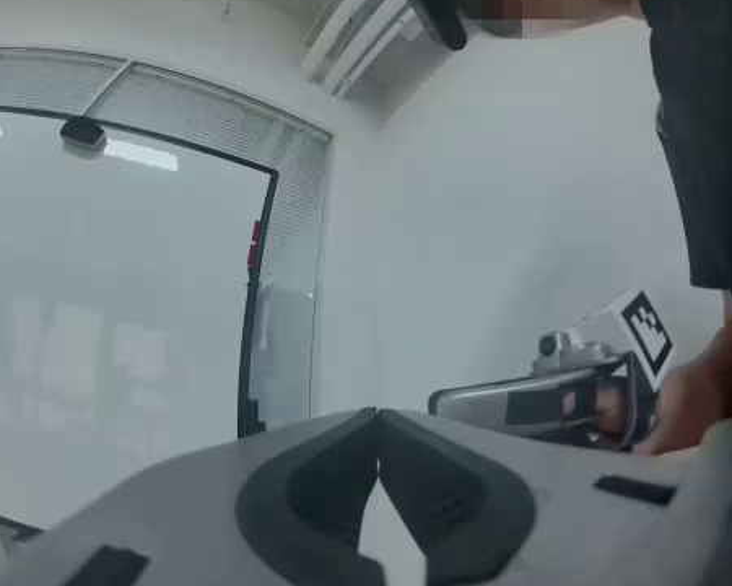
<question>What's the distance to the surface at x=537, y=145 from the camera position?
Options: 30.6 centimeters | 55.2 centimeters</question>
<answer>55.2 centimeters</answer>
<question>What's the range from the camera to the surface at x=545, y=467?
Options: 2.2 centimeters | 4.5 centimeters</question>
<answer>4.5 centimeters</answer>
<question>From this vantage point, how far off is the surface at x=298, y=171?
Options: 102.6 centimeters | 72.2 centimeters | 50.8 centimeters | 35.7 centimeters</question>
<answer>102.6 centimeters</answer>
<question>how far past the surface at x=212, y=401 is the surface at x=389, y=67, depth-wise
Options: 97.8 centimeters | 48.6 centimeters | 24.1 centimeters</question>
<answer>97.8 centimeters</answer>
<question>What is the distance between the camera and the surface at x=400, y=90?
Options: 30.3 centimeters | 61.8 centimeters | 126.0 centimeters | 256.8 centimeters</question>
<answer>126.0 centimeters</answer>
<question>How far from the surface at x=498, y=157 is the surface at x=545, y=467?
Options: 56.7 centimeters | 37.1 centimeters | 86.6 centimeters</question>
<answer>86.6 centimeters</answer>
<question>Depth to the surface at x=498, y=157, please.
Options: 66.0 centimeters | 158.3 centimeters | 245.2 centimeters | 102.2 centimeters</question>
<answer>66.0 centimeters</answer>
